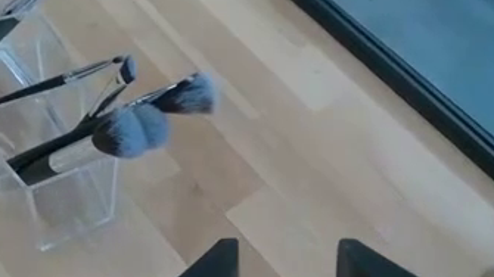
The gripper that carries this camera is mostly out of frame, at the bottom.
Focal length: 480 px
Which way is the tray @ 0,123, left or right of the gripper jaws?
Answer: left
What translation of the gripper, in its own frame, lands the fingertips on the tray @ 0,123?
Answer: left 19.7 cm, down 2.6 cm and forward 25.2 cm
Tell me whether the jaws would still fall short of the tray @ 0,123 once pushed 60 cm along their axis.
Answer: no
